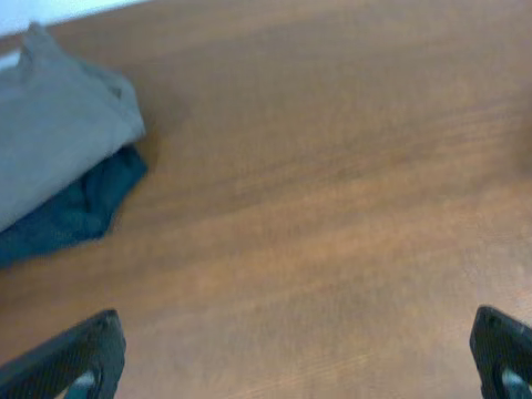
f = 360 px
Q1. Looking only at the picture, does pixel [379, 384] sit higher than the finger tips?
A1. no

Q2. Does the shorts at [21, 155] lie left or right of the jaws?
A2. left

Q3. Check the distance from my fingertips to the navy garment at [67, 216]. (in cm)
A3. 33.4

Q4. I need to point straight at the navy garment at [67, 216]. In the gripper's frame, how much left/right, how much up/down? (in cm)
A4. 22.4 left and 9.3 down

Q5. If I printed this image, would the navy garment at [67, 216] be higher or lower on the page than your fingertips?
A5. higher

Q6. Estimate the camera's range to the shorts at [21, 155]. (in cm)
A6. 32.7

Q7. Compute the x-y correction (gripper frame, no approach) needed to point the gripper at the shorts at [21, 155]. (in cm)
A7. 25.7 left and 3.5 down

